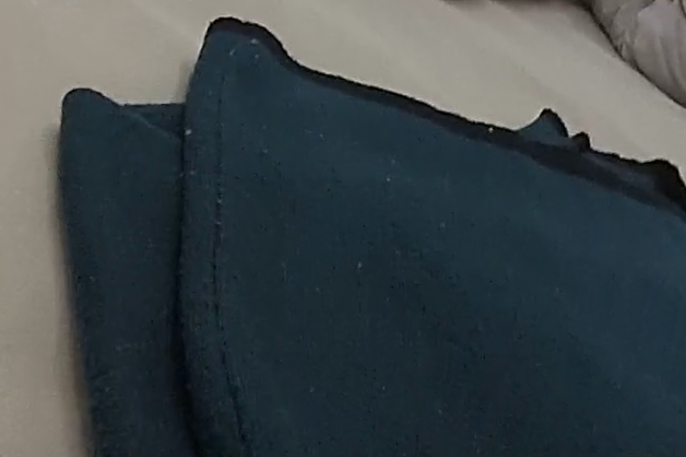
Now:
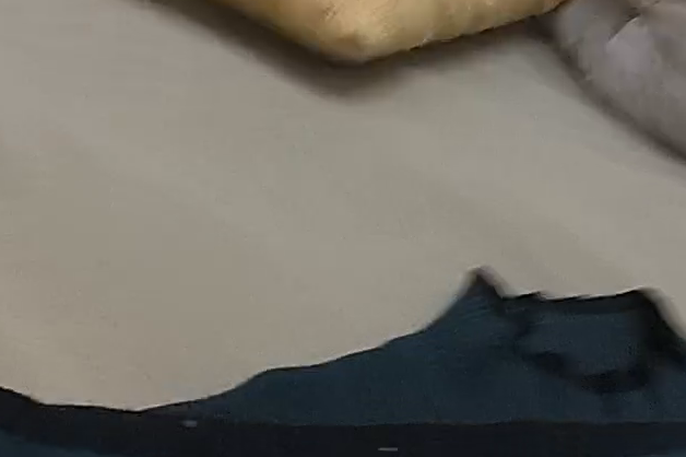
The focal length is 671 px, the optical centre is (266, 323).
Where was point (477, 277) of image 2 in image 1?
[548, 111]
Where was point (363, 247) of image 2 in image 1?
[466, 84]
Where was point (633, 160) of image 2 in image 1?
[654, 99]
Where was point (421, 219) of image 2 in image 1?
[503, 81]
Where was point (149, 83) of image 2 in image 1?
out of view
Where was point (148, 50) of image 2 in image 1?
out of view
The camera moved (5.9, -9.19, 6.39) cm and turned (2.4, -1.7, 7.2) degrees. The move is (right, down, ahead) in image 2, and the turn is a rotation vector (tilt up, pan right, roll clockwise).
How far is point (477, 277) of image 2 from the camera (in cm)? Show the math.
In image 1: (548, 111)
Lens distortion: too large to triangulate
Depth ≈ 23.7 cm
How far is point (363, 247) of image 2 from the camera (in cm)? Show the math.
In image 1: (466, 84)
Lens distortion: too large to triangulate
Depth ≈ 25.3 cm
